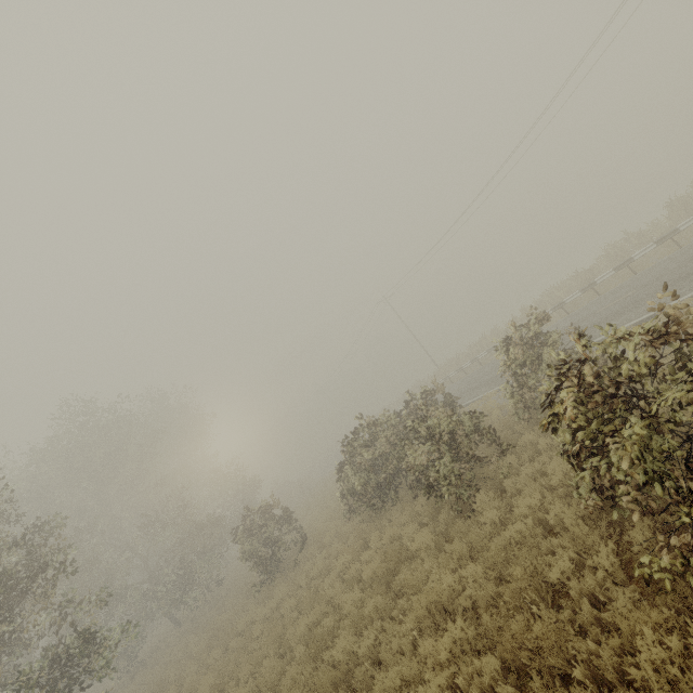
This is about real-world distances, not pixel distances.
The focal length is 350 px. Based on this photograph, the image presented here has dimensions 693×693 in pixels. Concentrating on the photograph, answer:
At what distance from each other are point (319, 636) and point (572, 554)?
672cm

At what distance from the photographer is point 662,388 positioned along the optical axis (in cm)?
438

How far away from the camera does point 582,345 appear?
4551 millimetres

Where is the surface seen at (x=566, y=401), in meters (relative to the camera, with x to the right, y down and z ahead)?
(2.90, 0.72, 4.55)

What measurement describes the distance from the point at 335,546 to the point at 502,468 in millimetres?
8313

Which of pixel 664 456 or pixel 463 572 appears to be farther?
pixel 463 572

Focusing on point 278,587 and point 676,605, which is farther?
point 278,587

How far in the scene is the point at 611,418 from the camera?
4469 mm

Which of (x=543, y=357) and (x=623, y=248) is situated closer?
(x=543, y=357)

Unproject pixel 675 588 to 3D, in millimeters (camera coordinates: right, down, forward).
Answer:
(3768, 2775, 3973)

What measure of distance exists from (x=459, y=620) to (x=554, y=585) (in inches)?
65.7

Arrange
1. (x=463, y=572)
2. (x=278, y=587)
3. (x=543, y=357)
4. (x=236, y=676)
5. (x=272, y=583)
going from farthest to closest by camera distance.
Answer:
(x=272, y=583), (x=278, y=587), (x=236, y=676), (x=543, y=357), (x=463, y=572)

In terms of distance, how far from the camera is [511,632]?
4.65 metres

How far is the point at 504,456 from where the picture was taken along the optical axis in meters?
10.1

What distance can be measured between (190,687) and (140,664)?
12.5m

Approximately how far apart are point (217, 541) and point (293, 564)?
51.1 ft

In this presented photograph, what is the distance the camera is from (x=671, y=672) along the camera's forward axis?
3.24 meters

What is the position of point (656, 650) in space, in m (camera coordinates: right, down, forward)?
(3.00, 2.94, 3.36)

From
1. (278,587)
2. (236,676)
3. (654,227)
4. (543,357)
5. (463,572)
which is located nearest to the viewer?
(463,572)

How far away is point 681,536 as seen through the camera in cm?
428

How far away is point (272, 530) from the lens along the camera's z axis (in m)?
17.2
